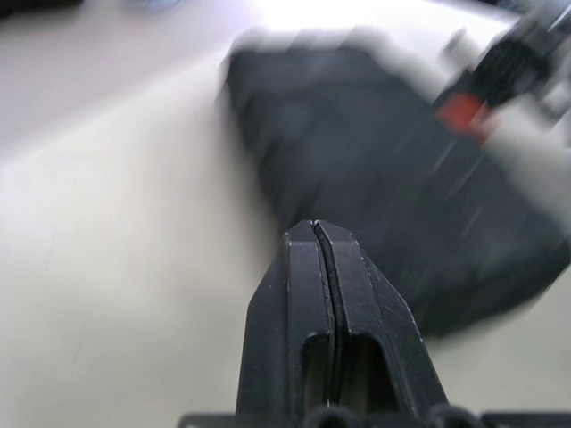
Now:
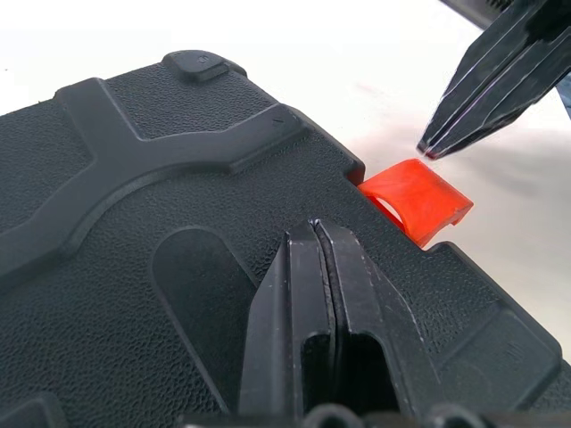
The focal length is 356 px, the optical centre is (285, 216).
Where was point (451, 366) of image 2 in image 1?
[467, 151]
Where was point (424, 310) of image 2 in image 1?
[460, 137]
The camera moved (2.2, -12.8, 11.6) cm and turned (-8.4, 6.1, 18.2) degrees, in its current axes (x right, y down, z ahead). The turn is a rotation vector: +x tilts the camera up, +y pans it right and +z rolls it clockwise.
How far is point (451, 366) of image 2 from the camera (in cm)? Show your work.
In image 1: (467, 151)
Lens distortion: small
Without the rotation = (467, 151) rotated by (8.4, -6.1, -18.2) degrees = (392, 51)
Disparity in y = 51 - 366 = -315 px
Pixels from centre = 51 - 216 = -165 px
Depth = (focal length * move down - pixels from centre * move ahead) / disparity = (356 * (-12.8) - (-165) * 11.6) / (-315) = (-4556.8 - (-1914)) / (-315) = -2642.8 / (-315) = 8.4 cm
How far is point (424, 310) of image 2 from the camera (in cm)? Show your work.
In image 1: (460, 137)
Lens distortion: small
Without the rotation = (460, 137) rotated by (8.4, -6.1, -18.2) degrees = (382, 39)
Disparity in y = 39 - 310 = -271 px
Pixels from centre = 39 - 216 = -177 px
Depth = (focal length * move down - pixels from centre * move ahead) / disparity = (356 * (-12.8) - (-177) * 11.6) / (-271) = (-4556.8 - (-2053.2)) / (-271) = -2503.6 / (-271) = 9.2 cm
